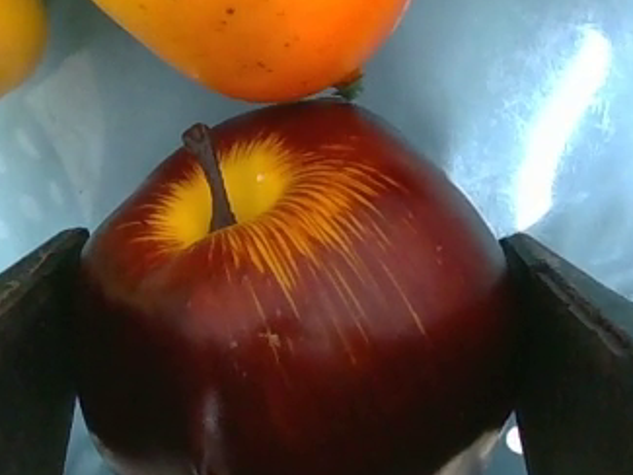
- i need the depth for the spot at pixel (199, 236)
(in centimeters) Just the number.
= 11.6
- Distance from the spot at pixel (205, 230) to the spot at pixel (468, 396), in centimeters? Just the number.
= 4.6
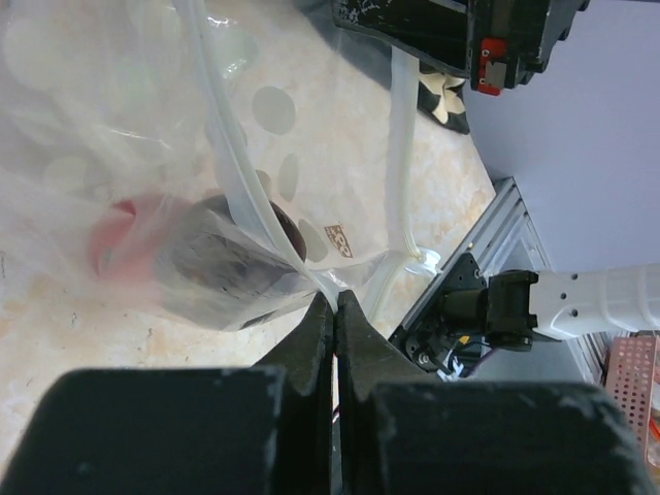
- i need the depth for the spot at pixel (482, 213)
(in centimeters) Just the number.
= 64.7
- Distance from the spot at pixel (244, 90) to the spot at pixel (36, 141), in centimeters? Just the number.
= 18.4
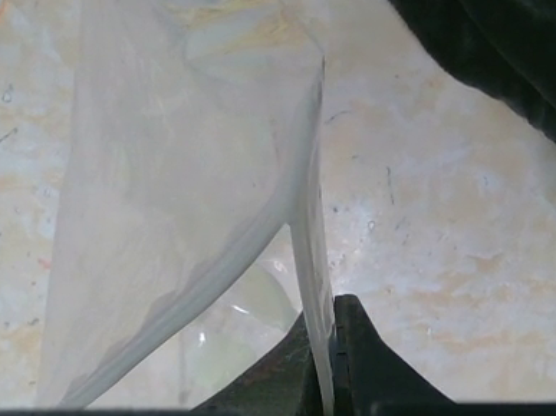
- i need the depth for the spot at pixel (517, 264)
(in centimeters) Just the number.
= 37.1
- Distance from the spot at pixel (453, 62) to the spot at pixel (492, 286), in centimeters? Just the number.
= 15.2
